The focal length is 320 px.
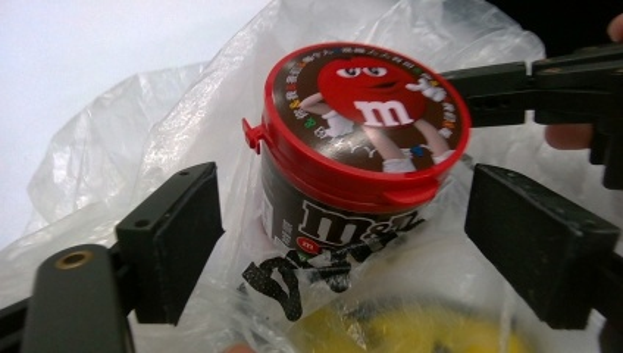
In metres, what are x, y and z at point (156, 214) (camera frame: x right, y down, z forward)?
(-0.034, 0.008, 0.070)

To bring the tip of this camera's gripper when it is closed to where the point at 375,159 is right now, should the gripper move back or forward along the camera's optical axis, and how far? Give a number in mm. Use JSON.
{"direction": "back", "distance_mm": 29}

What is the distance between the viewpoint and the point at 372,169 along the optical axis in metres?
0.081

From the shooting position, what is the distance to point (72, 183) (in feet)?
0.493

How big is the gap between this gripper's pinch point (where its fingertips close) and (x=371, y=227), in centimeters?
2.1

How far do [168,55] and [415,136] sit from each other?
0.647ft

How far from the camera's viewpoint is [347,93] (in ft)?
0.322

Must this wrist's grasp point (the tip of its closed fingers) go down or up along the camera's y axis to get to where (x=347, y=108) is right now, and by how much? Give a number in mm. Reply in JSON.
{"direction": "up", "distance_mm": 27}

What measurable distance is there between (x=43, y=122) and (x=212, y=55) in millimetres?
109

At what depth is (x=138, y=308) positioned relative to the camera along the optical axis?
0.070 m

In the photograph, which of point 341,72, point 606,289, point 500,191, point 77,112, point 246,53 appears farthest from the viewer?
point 246,53

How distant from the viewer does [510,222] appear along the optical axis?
80 mm

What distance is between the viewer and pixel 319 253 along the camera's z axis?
0.108 meters

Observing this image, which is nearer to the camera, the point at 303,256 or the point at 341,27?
the point at 303,256

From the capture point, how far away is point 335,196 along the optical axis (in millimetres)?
85

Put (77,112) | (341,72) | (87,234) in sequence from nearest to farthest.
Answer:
(341,72)
(87,234)
(77,112)

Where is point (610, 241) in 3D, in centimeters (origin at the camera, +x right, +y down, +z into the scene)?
(5.7, 1.3, 6.0)

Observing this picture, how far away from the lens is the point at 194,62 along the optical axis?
21.9 cm

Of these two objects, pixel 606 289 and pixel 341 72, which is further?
pixel 341 72

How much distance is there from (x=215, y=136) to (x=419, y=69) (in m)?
0.117

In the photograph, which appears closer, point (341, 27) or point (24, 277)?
point (24, 277)

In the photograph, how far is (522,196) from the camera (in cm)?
7.5

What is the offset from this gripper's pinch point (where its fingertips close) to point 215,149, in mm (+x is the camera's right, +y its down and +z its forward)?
(-63, -21, 62)

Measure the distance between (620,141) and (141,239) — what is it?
156 mm

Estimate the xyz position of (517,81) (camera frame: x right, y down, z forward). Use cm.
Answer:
(8.3, -3.8, 12.6)

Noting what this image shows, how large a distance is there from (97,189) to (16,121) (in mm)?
70
